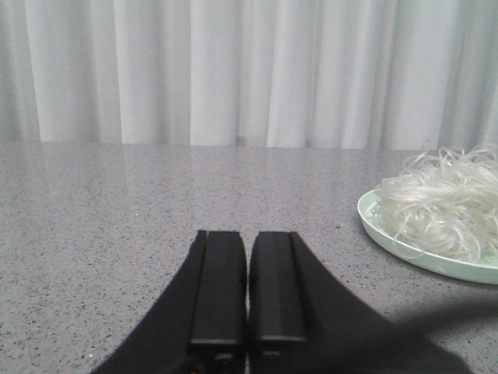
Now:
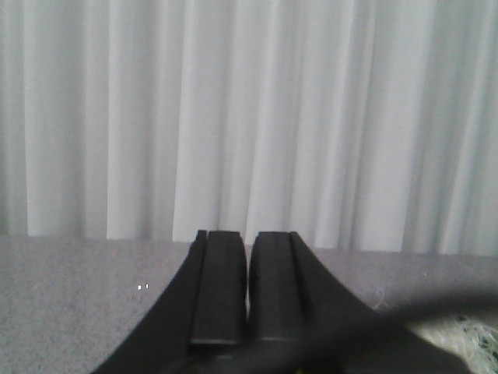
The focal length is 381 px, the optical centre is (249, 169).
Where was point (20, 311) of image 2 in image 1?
[33, 192]
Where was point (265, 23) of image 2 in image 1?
out of view
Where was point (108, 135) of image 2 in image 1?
[115, 27]
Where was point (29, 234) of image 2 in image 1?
[43, 140]
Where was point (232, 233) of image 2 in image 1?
on the gripper
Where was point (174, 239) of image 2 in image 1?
[192, 143]
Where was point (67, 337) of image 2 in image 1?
[82, 210]
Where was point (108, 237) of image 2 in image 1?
[124, 141]
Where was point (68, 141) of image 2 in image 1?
[74, 37]
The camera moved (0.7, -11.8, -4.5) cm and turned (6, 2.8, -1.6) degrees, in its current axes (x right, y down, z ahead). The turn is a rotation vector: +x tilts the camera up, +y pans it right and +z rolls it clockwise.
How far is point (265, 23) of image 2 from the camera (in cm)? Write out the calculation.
In image 1: out of view, so can't triangulate
Depth ≈ 70.2 cm
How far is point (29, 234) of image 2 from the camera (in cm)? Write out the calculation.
In image 1: (43, 140)
Lens distortion: small
Corrected for the turn = (43, 140) rotated by (-6, -2.8, 1.6) degrees = (19, 174)
Parallax in y = 174 − 234 = -60 px
Pixels from centre = 174 − 169 = 5 px
Depth = (focal length × move down − pixels from centre × move ahead) / parallax = (381 × (-11.8) − 5 × (-4.5)) / (-60) = (-4495.8 − (-22.5)) / (-60) = -4473.3 / (-60) = 74.6 cm
